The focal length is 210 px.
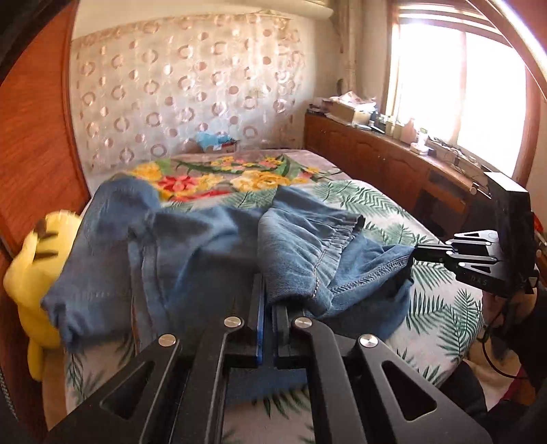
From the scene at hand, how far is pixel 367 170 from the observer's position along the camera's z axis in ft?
5.06

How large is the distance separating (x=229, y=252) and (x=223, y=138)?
1.91 meters

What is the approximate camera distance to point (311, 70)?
176.0 centimetres

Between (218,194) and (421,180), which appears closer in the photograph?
(218,194)

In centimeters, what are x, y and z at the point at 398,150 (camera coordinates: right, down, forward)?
(92.1, -56.3, 121.6)

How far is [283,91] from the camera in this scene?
1.80 meters

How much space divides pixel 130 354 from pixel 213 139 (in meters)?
1.95

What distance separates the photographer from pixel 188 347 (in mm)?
65

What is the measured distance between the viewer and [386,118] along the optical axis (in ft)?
4.97

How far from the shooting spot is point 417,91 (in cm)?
123.3

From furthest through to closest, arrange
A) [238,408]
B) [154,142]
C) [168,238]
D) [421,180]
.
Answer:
1. [154,142]
2. [421,180]
3. [168,238]
4. [238,408]

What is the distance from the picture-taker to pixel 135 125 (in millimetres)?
1468

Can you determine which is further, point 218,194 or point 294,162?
point 294,162

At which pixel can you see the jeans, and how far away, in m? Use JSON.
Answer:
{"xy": [205, 253], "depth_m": 0.213}

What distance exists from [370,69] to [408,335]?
2.30m

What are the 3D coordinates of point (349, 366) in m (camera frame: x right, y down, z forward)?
(0.029, 0.050, 0.061)

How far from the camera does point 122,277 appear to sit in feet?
0.65

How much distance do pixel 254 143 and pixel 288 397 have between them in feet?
7.08
